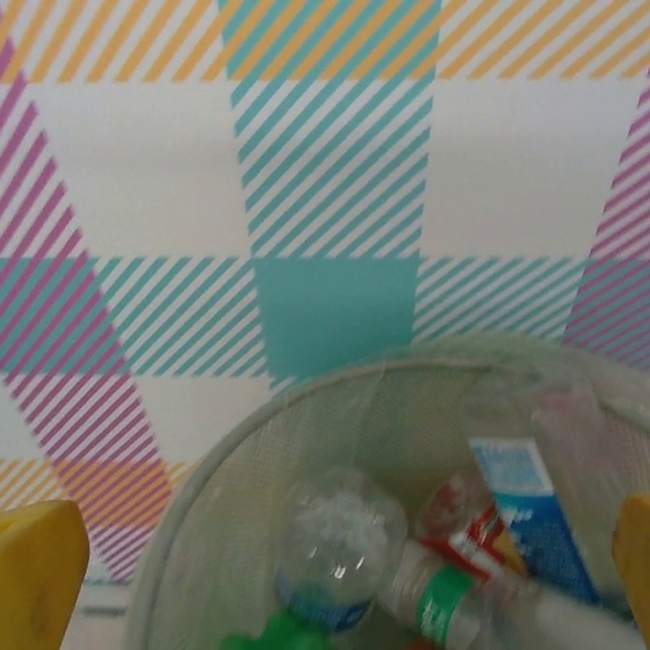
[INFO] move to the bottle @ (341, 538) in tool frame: Left 0.1 centimeters; down 14.0 centimeters; forward 12.4 centimeters
